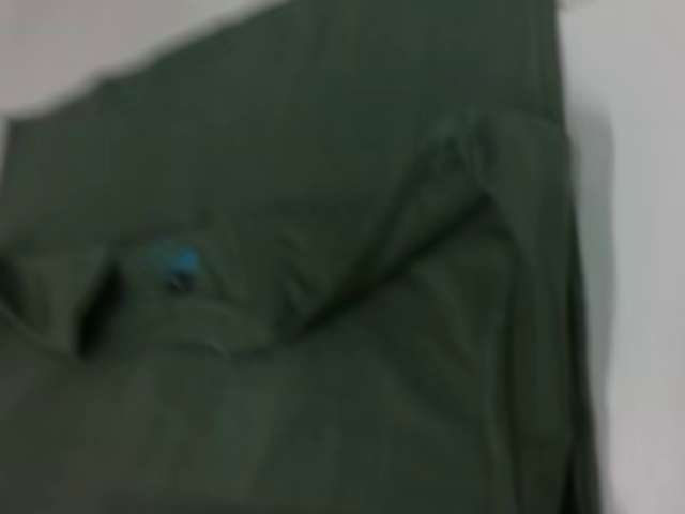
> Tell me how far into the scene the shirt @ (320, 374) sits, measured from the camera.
33.1 cm.
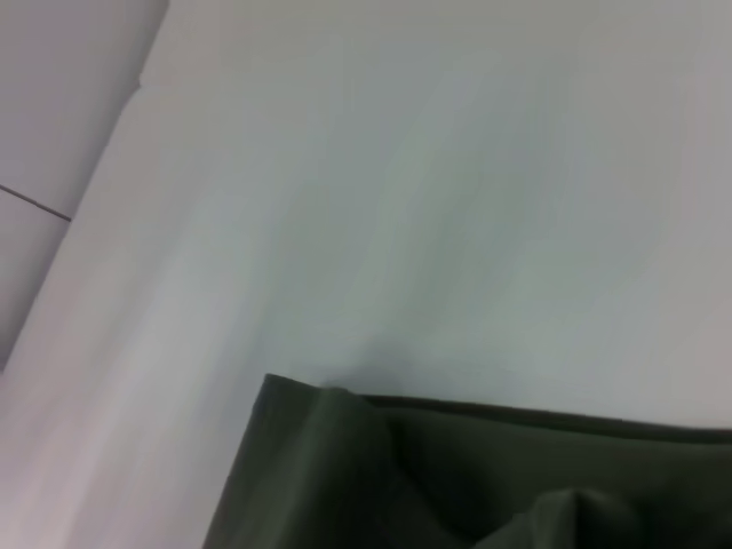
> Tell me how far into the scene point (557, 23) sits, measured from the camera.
34.2 cm.
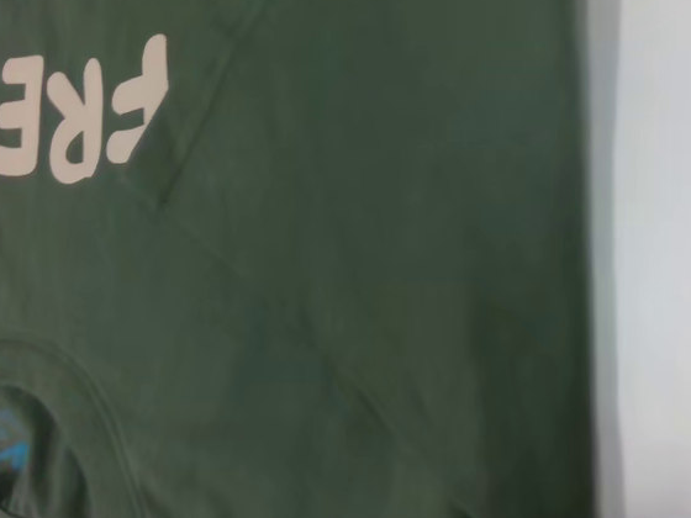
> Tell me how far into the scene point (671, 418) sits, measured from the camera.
18.4 cm.
